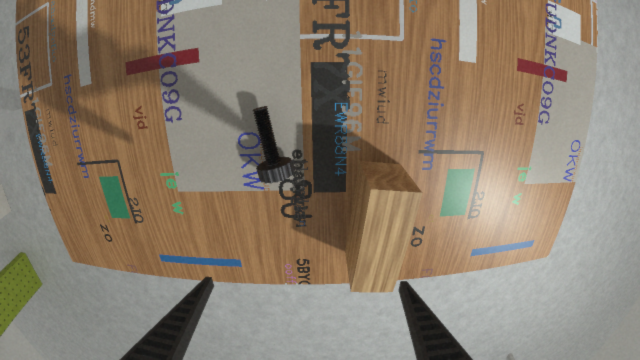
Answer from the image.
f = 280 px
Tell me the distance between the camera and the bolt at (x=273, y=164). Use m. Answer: 0.178 metres.
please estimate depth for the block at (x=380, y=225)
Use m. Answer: 0.162 metres.
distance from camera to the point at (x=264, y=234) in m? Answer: 0.219 metres.
